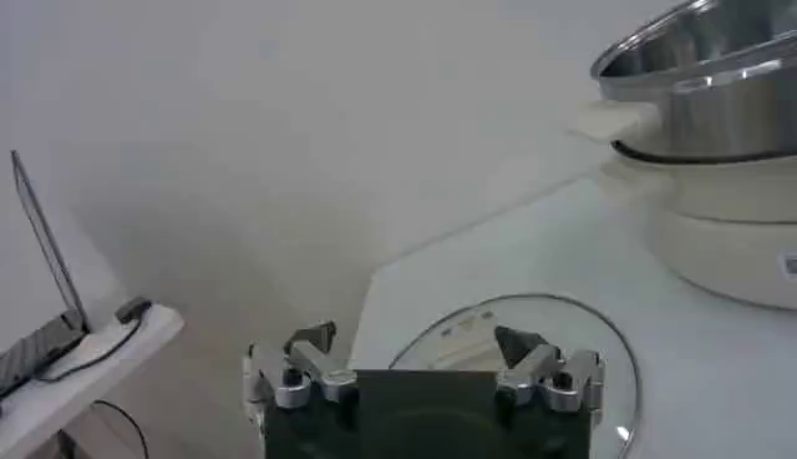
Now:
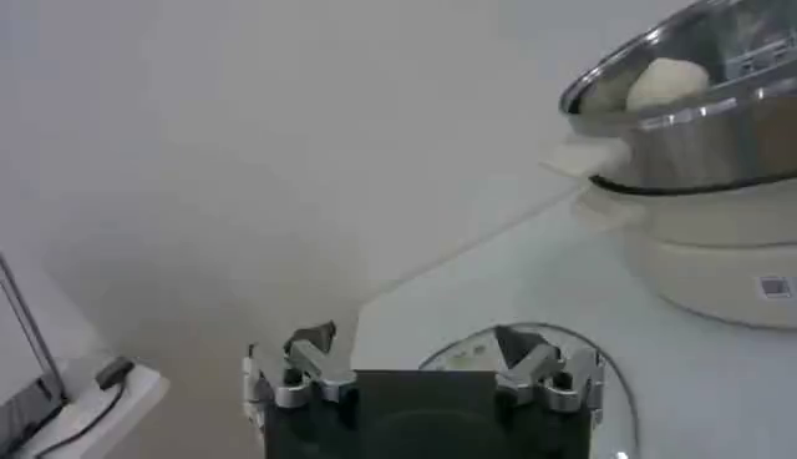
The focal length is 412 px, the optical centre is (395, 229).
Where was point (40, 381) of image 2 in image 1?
[63, 316]
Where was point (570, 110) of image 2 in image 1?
[603, 74]
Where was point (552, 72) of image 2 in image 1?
[586, 43]
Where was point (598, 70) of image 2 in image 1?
[636, 37]
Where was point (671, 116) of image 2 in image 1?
[709, 79]
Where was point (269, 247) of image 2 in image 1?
[286, 205]
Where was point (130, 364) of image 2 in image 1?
[148, 303]
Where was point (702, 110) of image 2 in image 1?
[743, 72]
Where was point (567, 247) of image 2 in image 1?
[585, 223]
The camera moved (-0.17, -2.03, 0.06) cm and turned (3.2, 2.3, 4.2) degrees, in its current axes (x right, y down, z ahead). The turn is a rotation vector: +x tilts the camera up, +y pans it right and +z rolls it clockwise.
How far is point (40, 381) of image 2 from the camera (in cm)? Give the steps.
Same point in image 1: (63, 316)
Lens distortion: small
With the camera's turn undone = (63, 316) rotated by (-3.2, -2.3, -4.2) degrees = (38, 370)
Parallax in y = 370 - 381 = -11 px
Pixels from centre = 370 - 229 = 141 px
Depth = (focal length · move down - pixels from centre · move ahead) / parallax = (412 · (-2.03) - 141 · 0.06) / (-11) = (-836.36 - 8.46) / (-11) = -844.82 / (-11) = 76.8 cm
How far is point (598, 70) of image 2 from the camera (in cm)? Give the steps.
Same point in image 1: (636, 37)
Lens distortion: small
With the camera's turn undone = (636, 37) rotated by (-3.2, -2.3, -4.2) degrees = (596, 52)
Parallax in y = 52 - 70 = -18 px
Pixels from centre = 52 - 229 = -177 px
Depth = (focal length · move down - pixels from centre · move ahead) / parallax = (412 · (-2.03) - (-177) · 0.06) / (-18) = (-836.36 - (-10.62)) / (-18) = -825.74 / (-18) = 45.9 cm
